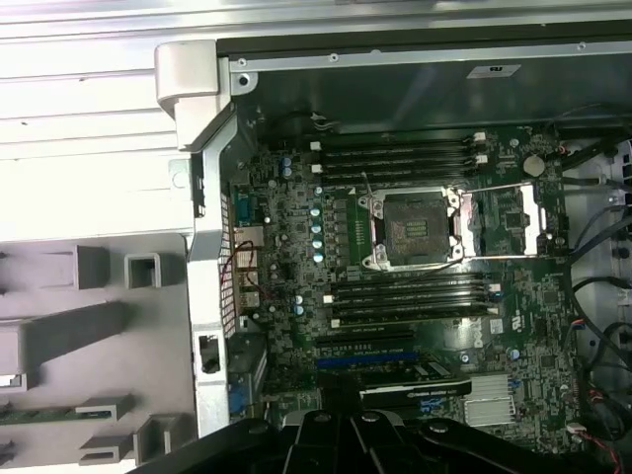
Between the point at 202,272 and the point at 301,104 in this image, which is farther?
the point at 301,104

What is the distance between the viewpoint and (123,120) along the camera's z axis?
0.376 m

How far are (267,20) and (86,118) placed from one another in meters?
0.201

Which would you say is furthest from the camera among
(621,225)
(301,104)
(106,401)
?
(106,401)

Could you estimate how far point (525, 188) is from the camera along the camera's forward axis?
317 mm

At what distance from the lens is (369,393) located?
284 mm

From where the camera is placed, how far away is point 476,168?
35.4cm

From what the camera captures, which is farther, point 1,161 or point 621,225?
point 1,161

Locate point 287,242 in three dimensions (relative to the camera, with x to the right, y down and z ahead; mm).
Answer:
(-26, 1, 357)

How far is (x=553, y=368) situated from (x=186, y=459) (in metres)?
0.372

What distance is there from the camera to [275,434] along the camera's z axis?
0.108m

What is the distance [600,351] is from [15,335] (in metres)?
0.461

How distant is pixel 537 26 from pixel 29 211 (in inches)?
17.22

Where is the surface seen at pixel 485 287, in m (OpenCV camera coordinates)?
(0.152, 0.041, 0.349)

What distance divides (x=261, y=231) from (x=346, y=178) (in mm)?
94

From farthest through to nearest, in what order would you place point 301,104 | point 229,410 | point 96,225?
point 96,225 > point 301,104 > point 229,410

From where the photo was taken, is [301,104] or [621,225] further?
[621,225]

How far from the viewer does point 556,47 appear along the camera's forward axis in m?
0.216

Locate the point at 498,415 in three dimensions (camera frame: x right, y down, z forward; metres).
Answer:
(0.166, 0.158, 0.351)

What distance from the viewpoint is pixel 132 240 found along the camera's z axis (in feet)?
1.208

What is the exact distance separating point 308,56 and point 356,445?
190 millimetres

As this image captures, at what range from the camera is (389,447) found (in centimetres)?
9.9

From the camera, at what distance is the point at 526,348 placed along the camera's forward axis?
35.9 cm
